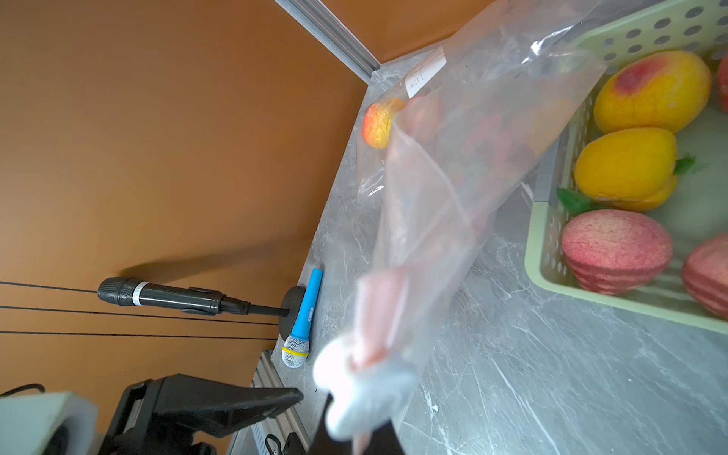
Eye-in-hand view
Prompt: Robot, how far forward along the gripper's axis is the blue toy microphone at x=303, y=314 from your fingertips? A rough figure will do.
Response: The along-axis distance from the fingertips to the blue toy microphone at x=303, y=314 works out to 316 millimeters.

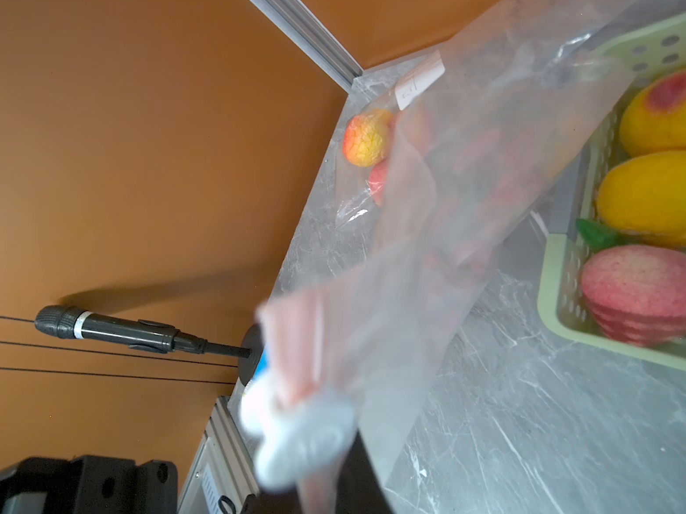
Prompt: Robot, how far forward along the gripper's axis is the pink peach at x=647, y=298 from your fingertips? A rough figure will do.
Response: The along-axis distance from the fingertips to the pink peach at x=647, y=298 works out to 87 millimeters.

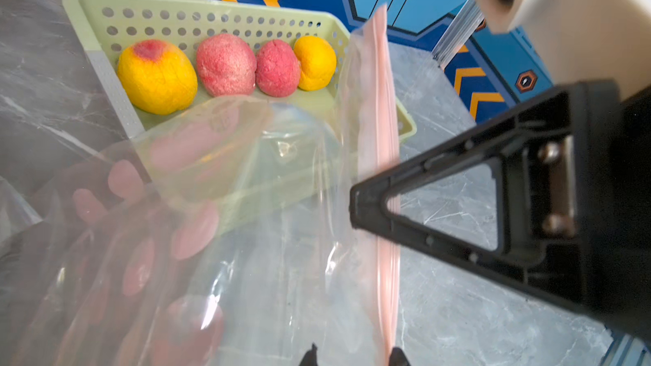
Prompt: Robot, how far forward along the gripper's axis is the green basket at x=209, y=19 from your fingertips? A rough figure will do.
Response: The along-axis distance from the fingertips to the green basket at x=209, y=19 works out to 291 millimeters.

